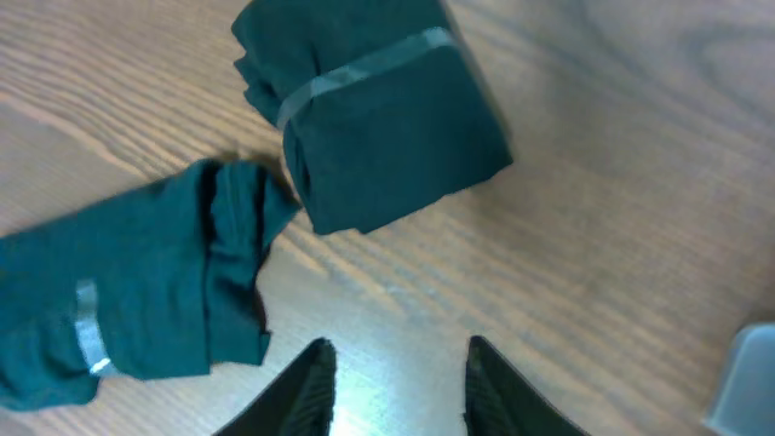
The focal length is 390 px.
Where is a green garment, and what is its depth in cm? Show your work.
Position in the image: (165, 247)
Endpoints: (123, 193), (164, 376)
Apparent size = sqrt((164 - 123)^2 + (376 - 193)^2) = 188 px
Actual size: about 12.4 cm
Depth = focal length * actual size / apparent size = 390 * 12.4 / 188 = 25.7 cm
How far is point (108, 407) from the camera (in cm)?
26.8
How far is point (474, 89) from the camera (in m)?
0.241
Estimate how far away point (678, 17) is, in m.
0.265
